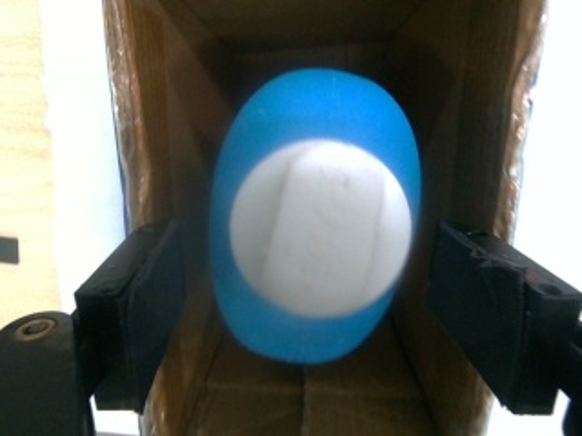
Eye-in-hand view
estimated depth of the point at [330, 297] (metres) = 0.069
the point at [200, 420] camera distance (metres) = 0.141
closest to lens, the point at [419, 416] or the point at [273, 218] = point at [273, 218]
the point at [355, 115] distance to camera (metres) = 0.091
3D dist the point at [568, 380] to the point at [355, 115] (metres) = 0.063
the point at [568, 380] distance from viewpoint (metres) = 0.066
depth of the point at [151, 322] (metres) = 0.074
